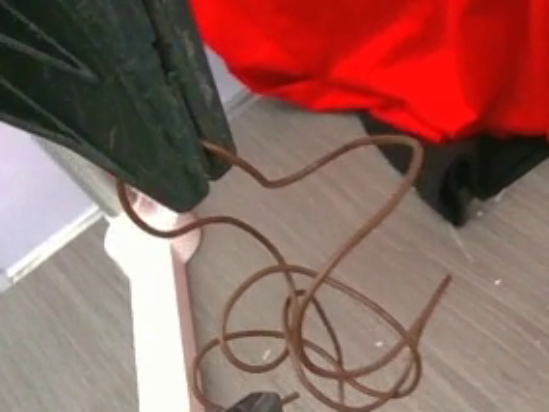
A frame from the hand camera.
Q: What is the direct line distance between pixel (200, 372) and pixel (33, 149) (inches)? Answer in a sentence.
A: A straight line from pixel (200, 372) to pixel (33, 149) would be 11.4 in long.
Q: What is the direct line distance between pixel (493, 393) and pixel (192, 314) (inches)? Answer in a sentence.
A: A straight line from pixel (493, 393) to pixel (192, 314) would be 8.3 in long.
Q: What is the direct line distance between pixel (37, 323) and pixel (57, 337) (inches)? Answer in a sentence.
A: A straight line from pixel (37, 323) to pixel (57, 337) would be 1.0 in long.
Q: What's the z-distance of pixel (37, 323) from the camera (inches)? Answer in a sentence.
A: The z-distance from the camera to pixel (37, 323) is 23.5 in.
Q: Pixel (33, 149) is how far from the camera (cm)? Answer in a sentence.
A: From the lens, pixel (33, 149) is about 71.0 cm away.
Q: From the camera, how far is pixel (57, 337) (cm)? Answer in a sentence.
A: The estimated depth of pixel (57, 337) from the camera is 57.8 cm.
